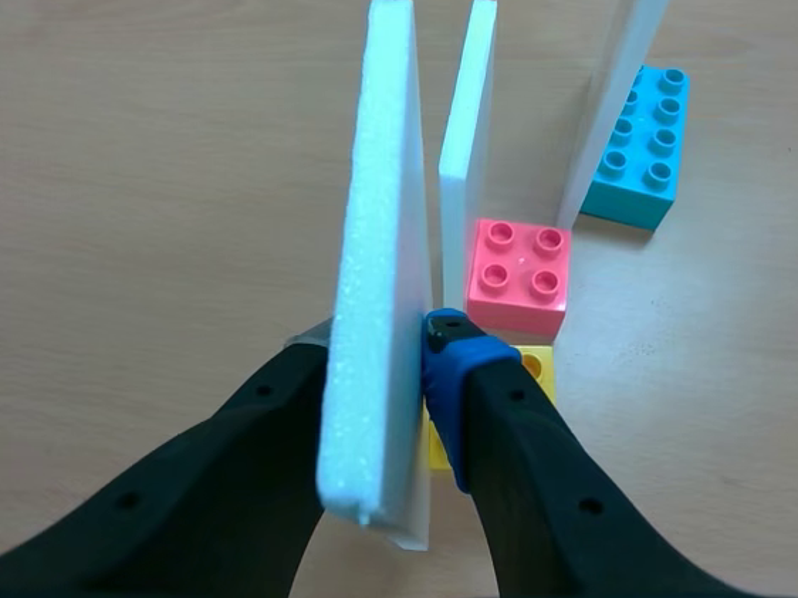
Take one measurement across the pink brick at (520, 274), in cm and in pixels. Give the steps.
True size ≈ 3.7 cm
Endpoints: (512, 330), (528, 225)
Apparent size = sqrt((528 - 512)^2 + (330 - 225)^2) = 106 px
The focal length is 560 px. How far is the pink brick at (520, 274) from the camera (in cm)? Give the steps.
Distance = focal length * true size / apparent size = 560 * 3.7 / 106 = 19.5 cm
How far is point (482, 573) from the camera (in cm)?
16.8
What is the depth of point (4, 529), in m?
0.169
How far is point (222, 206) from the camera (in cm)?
22.0
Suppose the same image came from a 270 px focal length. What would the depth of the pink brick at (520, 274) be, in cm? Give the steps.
Distance = focal length * true size / apparent size = 270 * 3.7 / 106 = 9.4 cm
